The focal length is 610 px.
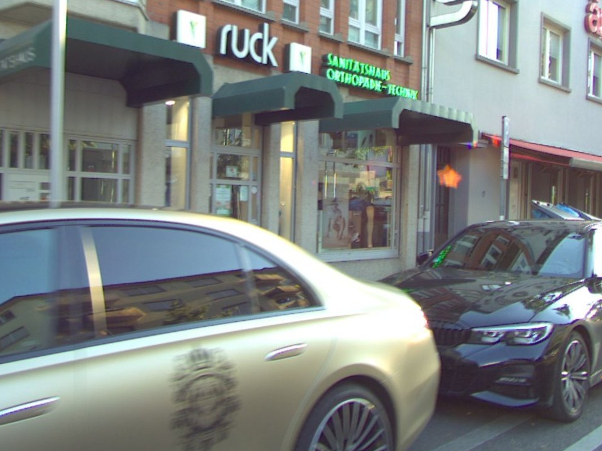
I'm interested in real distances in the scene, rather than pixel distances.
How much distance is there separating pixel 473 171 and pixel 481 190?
0.53 meters

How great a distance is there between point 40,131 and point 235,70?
9.69 ft

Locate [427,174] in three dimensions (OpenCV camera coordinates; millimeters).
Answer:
(2385, -961, 12376)

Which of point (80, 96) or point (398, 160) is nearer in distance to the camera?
point (80, 96)

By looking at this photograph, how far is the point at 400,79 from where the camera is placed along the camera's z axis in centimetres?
1154

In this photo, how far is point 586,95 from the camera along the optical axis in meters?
18.7

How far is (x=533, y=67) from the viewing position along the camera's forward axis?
52.1 feet

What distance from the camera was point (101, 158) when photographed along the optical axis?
26.1 ft

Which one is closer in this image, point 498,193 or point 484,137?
point 484,137

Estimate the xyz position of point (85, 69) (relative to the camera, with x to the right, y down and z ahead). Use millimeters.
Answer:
(-2446, -1713, 6621)

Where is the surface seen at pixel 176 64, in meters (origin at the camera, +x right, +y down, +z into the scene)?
(-1.32, -1.65, 6.31)

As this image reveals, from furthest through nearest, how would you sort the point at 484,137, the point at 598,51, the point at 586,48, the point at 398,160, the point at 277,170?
the point at 598,51
the point at 586,48
the point at 484,137
the point at 398,160
the point at 277,170

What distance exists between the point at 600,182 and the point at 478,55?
8953mm

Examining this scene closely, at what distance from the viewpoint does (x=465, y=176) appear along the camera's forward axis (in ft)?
44.8

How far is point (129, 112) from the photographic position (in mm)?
7142

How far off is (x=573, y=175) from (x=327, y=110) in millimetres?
12763

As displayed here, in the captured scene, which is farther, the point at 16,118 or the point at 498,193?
the point at 498,193

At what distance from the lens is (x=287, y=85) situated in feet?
23.6

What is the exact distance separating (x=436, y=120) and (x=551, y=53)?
7.91 meters

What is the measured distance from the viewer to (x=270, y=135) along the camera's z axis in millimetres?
8910

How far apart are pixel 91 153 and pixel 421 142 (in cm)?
639

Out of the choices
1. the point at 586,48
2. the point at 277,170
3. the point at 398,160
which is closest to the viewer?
the point at 277,170

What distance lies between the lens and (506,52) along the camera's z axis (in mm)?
15438
